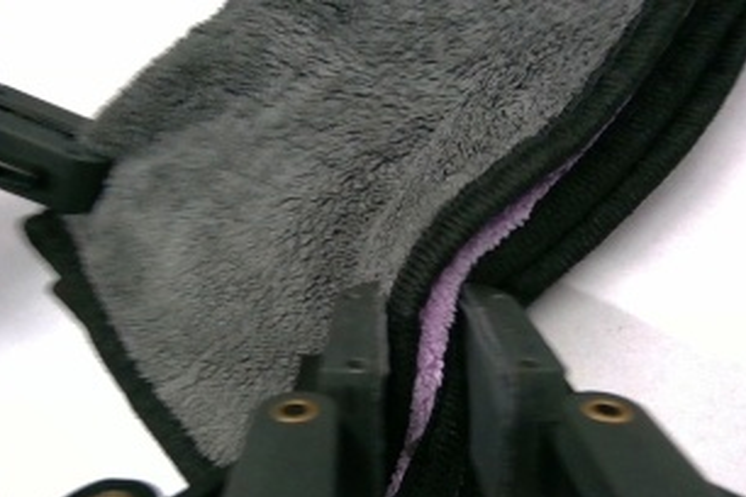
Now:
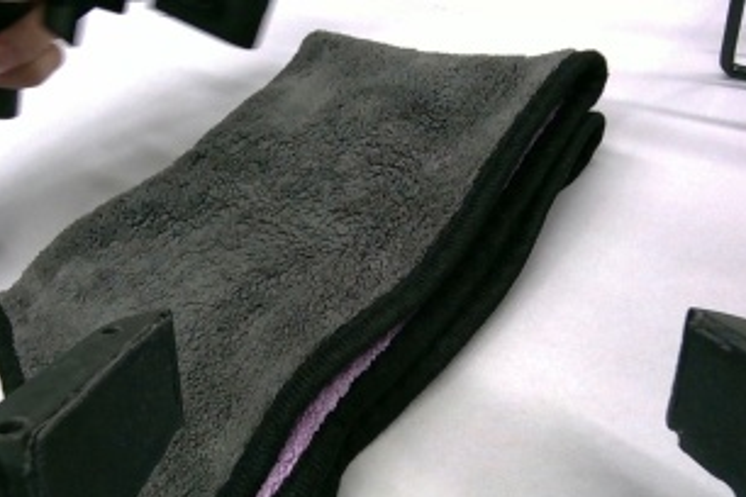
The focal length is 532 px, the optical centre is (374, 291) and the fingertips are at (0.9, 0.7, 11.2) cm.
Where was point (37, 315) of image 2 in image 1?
[101, 229]
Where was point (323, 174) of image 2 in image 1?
[431, 25]
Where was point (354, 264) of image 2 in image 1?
[483, 112]
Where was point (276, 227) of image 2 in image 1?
[379, 100]
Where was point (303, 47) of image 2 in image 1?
out of view
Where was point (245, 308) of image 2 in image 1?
[364, 205]
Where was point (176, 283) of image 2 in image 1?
[264, 181]
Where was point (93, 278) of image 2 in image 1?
[150, 179]
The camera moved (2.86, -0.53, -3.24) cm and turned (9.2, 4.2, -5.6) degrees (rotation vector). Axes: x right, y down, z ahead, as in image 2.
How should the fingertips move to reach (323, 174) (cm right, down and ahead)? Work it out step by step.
In image 1: (431, 25)
Lens distortion: small
Without the rotation = (431, 25) rotated by (-9.2, -4.2, 5.6) degrees = (409, 130)
Disparity in x = 409 - 323 = 86 px
Pixels from centre = 409 - 374 = 35 px
Depth = (focal length * move right - pixels from centre * move ahead) / disparity = (532 * 2.86 - 35 * (-3.24)) / 86 = (1521.52 - (-113.4)) / 86 = 1634.92 / 86 = 19.0 cm
Right of the camera = (x - centre x) * depth / focal length = (323 - 374) * 19.0 / 532 = -1.8 cm
Down from the camera = (y - centre y) * depth / focal length = (174 - 291) * 19.0 / 532 = -4.2 cm
From the fingertips = (right, down, depth) - fingertips = (-1.8, -4.2, 19.0) - (0.9, 0.7, 11.2) = (-2.7, -4.9, 7.8) cm
Between the fingers? no
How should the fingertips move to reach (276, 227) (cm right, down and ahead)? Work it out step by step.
In image 1: (379, 100)
Lens distortion: small
Without the rotation = (379, 100) rotated by (-9.2, -4.2, 5.6) degrees = (354, 191)
Disparity in x = 354 - 276 = 78 px
Pixels from centre = 354 - 374 = -20 px
Depth = (focal length * move right - pixels from centre * move ahead) / disparity = (532 * 2.86 - (-20) * (-3.24)) / 78 = (1521.52 - 64.8) / 78 = 1456.72 / 78 = 18.7 cm
Right of the camera = (x - centre x) * depth / focal length = (276 - 374) * 18.7 / 532 = -3.4 cm
Down from the camera = (y - centre y) * depth / focal length = (227 - 291) * 18.7 / 532 = -2.2 cm
From the fingertips = (right, down, depth) - fingertips = (-3.4, -2.2, 18.7) - (0.9, 0.7, 11.2) = (-4.3, -2.9, 7.5) cm
Between the fingers? no
